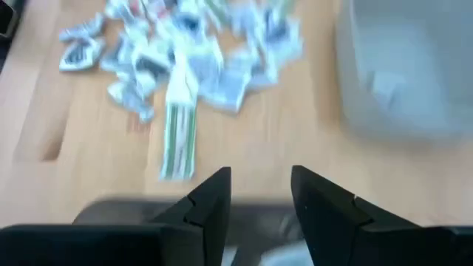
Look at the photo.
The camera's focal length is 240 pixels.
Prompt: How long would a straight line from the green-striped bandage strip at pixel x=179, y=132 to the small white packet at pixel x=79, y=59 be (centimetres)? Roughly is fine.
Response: about 16 centimetres

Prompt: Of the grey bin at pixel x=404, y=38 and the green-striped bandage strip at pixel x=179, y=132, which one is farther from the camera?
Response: the grey bin

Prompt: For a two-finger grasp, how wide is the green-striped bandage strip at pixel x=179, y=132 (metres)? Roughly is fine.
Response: about 0.03 metres

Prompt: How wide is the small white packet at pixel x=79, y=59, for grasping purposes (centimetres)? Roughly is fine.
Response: about 5 centimetres

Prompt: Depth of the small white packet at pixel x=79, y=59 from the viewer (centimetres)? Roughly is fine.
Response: about 28 centimetres

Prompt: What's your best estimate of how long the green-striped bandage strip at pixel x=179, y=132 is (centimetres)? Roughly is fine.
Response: about 8 centimetres

